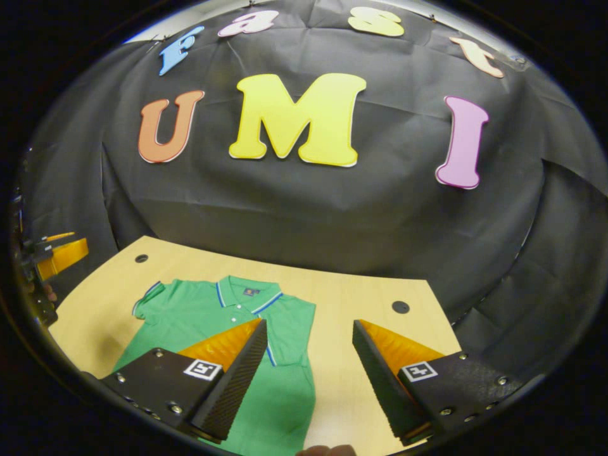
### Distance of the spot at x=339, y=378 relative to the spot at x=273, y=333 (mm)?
My estimate is 180 mm.

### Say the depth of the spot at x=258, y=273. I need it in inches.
Roughly 23.4 in.

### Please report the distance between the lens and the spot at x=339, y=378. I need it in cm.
27.8 cm or so.

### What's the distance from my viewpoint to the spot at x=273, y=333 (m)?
0.384 m from the camera.

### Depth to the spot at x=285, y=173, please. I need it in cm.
It's about 52.6 cm away.

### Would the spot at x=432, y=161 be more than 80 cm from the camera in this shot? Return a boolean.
False

